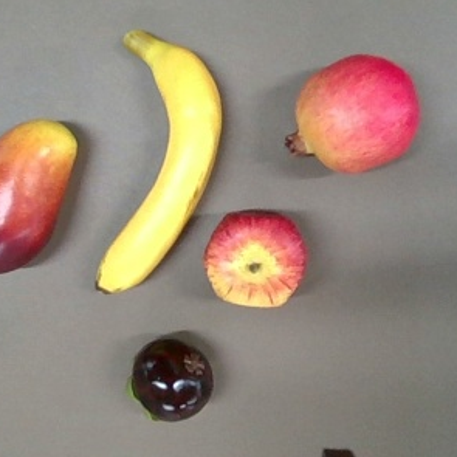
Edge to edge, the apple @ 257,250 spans 0.07 m.
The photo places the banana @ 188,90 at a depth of 0.41 m.
